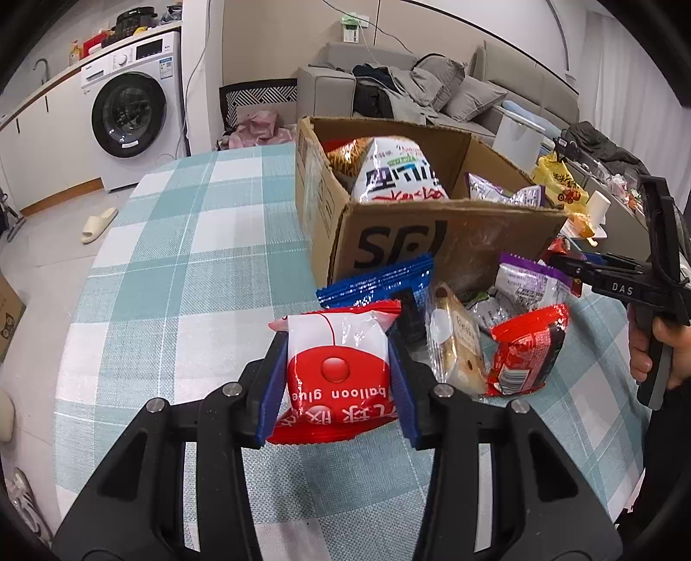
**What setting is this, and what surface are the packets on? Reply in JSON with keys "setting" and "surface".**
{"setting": "home interior", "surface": "table with a checked tablecloth"}

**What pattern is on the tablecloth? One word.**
Checked

**Is the spot at pixel (134, 197) more remote from the camera than the cardboard box at (391, 242)? Return a boolean.**
true

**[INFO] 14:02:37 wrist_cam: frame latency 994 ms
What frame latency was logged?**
994 ms

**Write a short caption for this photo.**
A gripper holds a red and white packet over a table with snack packets and an open box.

**From where this photo was taken, how far away is the spot at pixel (133, 392) in cm? Roughly is fine.**
15 centimeters

**Now find how far the balloon-glue packet at (335, 371) is from the cardboard box at (391, 242). (Unit: cm) Roughly is fine.**
9 centimeters

**How far is the balloon-glue packet at (335, 371) from me, looking through this camera in cm? Roughly is fine.**
10 centimeters

